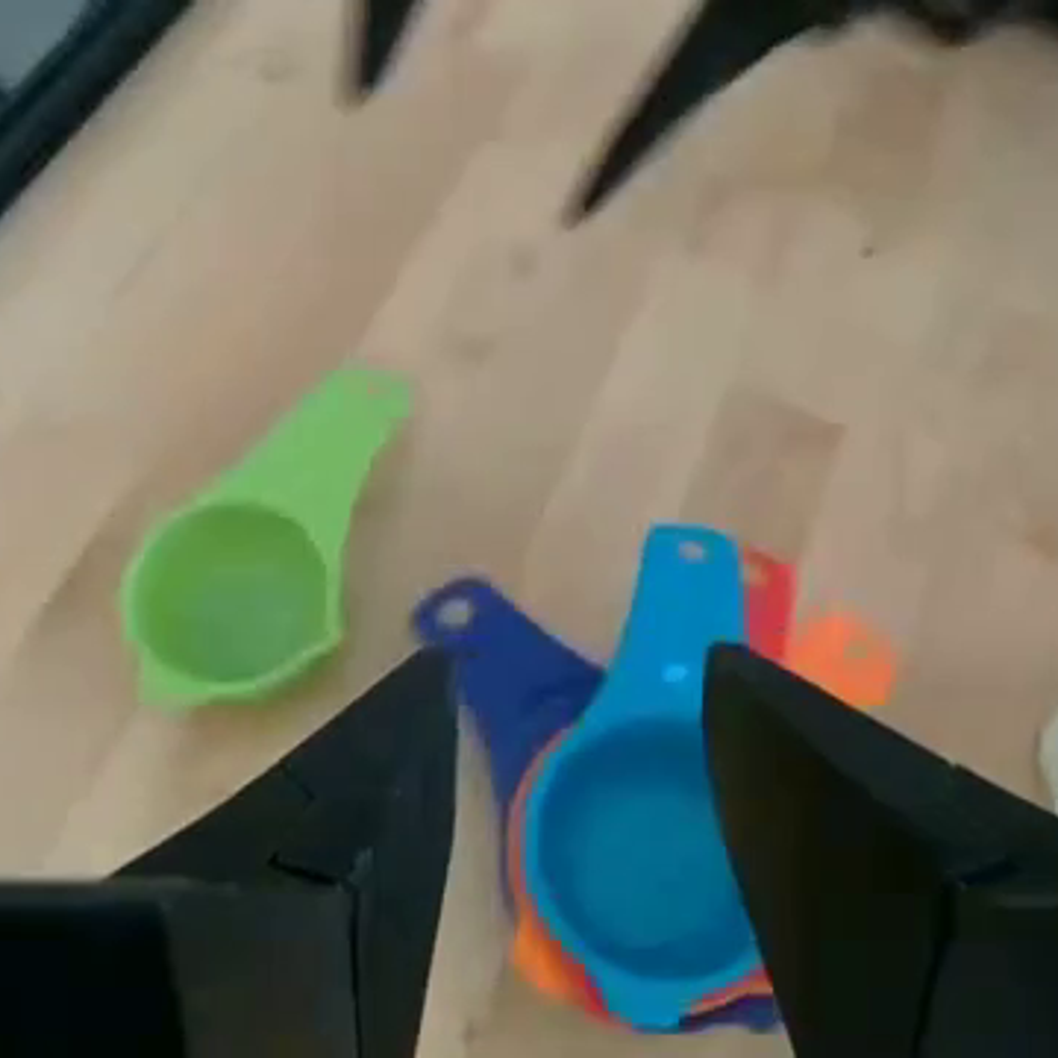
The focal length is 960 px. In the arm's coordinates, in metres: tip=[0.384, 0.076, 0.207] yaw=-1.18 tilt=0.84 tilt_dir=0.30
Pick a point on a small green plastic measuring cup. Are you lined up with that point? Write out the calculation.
Small green plastic measuring cup: pixel (233, 577)
Going straight down, the gripper lands at: (468, 911)
Offset right in the picture: about -0.082 m
Offset up in the picture: about 0.105 m
Picture right, in the arm's axes = (cos(yaw), sin(yaw)) = (cos(-1.18), sin(-1.18)) = (0.381, -0.925)
Picture up, in the arm's axes = (-sin(yaw), cos(yaw)) = (0.925, 0.381)
Move = offset right * picture right + offset up * picture up = -0.082 * (0.381, -0.925) + 0.105 * (0.925, 0.381) = (0.066, 0.116) m
Target = tip + move = (0.384, 0.076) + (0.066, 0.116) = (0.450, 0.192) m
Distance to move = sqrt(0.066^2 + 0.116^2) = 0.133 m
Lined up (within 0.02 m)? 0.133 >= 0.02, so no
